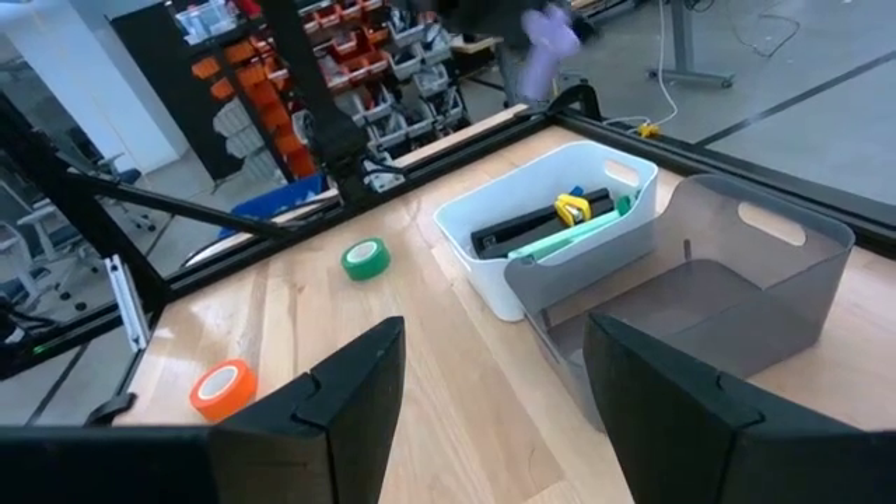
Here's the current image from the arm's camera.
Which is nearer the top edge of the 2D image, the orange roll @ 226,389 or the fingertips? The fingertips.
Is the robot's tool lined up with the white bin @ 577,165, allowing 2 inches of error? No.
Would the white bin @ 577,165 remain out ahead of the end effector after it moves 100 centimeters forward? No.
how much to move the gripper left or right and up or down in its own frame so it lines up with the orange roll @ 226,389 Left by 23.8 centimeters / down by 23.2 centimeters.
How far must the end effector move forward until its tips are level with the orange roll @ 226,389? 28.3 centimeters.
